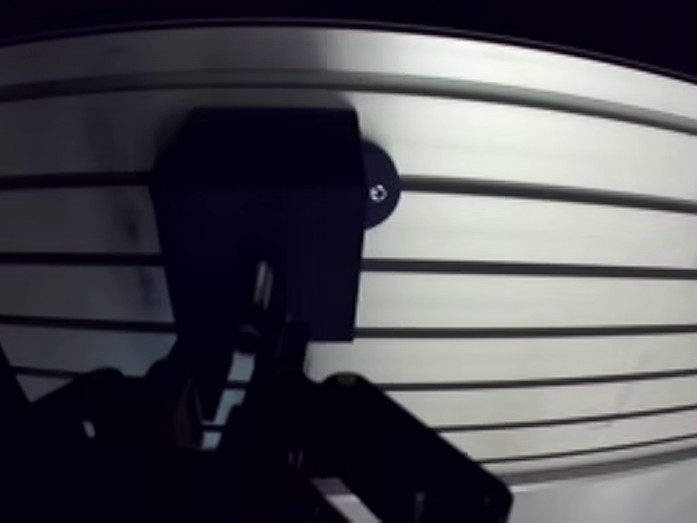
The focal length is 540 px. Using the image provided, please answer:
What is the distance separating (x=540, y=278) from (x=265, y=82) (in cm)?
18.8

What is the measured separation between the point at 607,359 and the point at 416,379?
0.462 feet

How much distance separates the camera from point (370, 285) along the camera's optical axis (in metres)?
0.294

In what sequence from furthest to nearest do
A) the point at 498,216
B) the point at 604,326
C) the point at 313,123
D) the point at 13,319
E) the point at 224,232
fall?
the point at 604,326, the point at 13,319, the point at 498,216, the point at 313,123, the point at 224,232

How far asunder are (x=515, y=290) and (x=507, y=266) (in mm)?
16

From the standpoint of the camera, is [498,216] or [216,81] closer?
[216,81]

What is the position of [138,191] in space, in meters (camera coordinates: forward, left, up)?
(0.251, 0.105, 0.036)

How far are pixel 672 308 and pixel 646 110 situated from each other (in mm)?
151

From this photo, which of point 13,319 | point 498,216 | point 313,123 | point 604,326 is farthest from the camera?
point 604,326

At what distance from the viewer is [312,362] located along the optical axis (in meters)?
0.327

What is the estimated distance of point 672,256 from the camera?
0.960ft

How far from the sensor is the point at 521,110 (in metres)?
0.236

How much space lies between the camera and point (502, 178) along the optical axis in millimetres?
257

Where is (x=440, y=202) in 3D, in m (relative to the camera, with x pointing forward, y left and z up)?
(0.265, -0.046, 0.030)

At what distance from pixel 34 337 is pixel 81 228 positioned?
0.337 feet

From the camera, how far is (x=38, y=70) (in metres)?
0.208

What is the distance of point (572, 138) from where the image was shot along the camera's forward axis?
0.245 meters

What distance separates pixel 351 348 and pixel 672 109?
23.2 centimetres

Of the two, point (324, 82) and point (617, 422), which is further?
point (617, 422)

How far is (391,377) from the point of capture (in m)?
0.339

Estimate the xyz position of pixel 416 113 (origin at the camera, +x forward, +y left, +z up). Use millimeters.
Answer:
(236, -31, 68)

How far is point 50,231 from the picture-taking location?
0.261m

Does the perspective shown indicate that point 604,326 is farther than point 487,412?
No
